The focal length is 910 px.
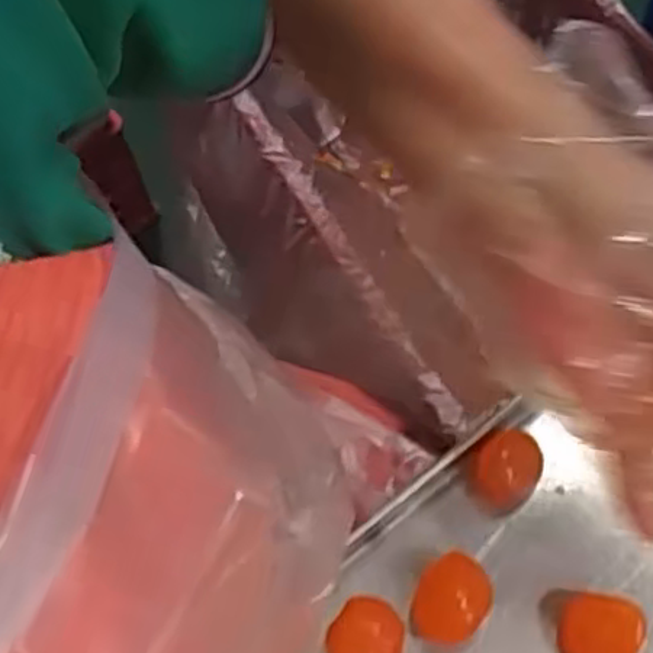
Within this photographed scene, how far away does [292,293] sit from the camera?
64.0 cm

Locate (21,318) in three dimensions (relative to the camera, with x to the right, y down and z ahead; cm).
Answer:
(-7.1, -0.3, 22.5)

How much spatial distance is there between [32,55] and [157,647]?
0.481 ft

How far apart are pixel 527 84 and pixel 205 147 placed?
47.5 centimetres

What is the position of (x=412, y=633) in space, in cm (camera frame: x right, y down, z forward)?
(3.6, 12.2, 38.4)

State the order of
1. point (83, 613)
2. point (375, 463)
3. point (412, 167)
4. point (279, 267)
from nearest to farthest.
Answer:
1. point (83, 613)
2. point (412, 167)
3. point (375, 463)
4. point (279, 267)

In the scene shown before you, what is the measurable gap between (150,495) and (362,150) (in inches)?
26.44

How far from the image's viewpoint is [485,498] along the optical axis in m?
0.407

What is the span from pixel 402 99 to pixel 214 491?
0.131 metres

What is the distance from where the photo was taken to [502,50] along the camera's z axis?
0.273m

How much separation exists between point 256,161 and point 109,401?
0.413 metres

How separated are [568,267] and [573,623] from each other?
19.4cm

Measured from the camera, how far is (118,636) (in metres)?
0.233

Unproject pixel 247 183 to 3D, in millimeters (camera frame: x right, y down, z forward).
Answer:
(-55, -102, 648)

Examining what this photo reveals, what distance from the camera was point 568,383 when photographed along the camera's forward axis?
279mm

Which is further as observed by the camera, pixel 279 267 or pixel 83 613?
pixel 279 267

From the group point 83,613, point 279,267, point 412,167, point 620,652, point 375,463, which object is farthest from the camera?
point 279,267

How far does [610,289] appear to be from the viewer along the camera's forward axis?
0.233 metres

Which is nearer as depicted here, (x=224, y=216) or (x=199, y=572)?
(x=199, y=572)

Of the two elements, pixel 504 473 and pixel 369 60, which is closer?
pixel 369 60

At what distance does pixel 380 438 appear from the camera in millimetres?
543

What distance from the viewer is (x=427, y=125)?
0.911 feet

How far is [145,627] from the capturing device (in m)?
0.240
